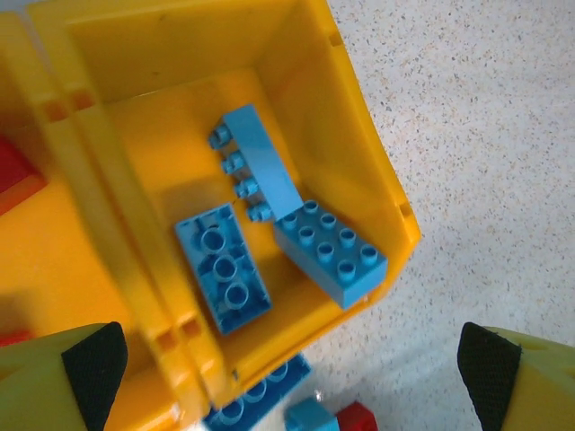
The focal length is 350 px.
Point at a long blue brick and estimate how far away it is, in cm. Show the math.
Location: (260, 162)
Opposite edges: (226, 114), (280, 218)
Apparent size = √((280 − 226)² + (218 − 114)²) = 117 px
Real size ≈ 6.2 cm
Distance from the camera = focal length × real size ÷ apparent size = 350 × 6.2 ÷ 117 = 18.5 cm
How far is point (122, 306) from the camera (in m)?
0.187
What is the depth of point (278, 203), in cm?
19.2
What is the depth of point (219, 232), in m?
0.185
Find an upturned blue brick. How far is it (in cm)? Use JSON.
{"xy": [222, 267], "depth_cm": 18.9}
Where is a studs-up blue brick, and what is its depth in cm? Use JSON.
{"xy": [332, 253], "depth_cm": 18.4}
